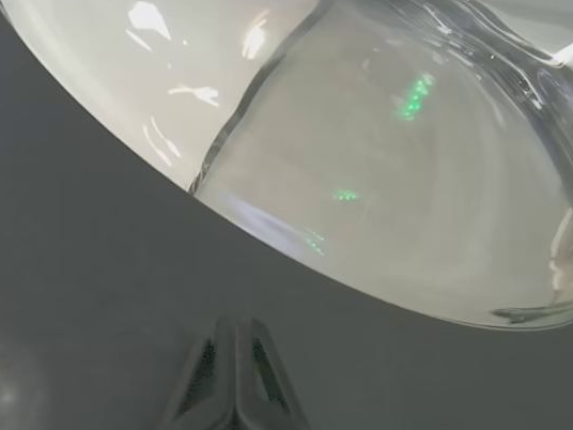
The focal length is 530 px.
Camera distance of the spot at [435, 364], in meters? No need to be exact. Estimated at 0.13 meters.
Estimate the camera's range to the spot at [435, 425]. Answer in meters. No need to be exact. About 0.12 meters.
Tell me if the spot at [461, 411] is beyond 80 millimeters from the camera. Yes.
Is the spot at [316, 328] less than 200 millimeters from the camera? Yes.
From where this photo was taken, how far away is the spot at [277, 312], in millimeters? Estimated at 114 millimeters.
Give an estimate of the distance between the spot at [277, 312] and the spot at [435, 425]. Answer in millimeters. It's about 44 millimeters.
